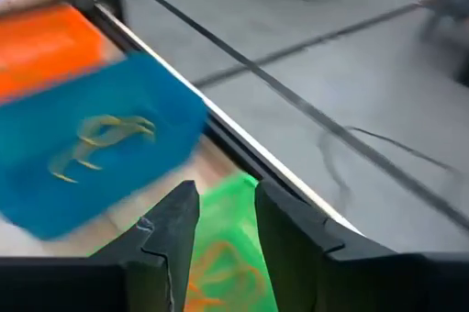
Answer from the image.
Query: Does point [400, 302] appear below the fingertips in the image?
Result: Yes.
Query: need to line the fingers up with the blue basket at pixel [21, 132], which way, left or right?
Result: That's left.
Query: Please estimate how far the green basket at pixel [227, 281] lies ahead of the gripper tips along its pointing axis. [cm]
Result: About 8.1 cm, forward only.
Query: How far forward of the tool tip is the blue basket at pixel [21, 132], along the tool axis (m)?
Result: It's 0.182 m.
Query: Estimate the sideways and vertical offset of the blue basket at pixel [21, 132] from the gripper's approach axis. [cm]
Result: Go 18.9 cm to the left and 3.7 cm down.
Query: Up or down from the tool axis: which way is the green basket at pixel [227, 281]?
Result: It's down in the gripper's frame.
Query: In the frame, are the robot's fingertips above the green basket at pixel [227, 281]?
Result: Yes.
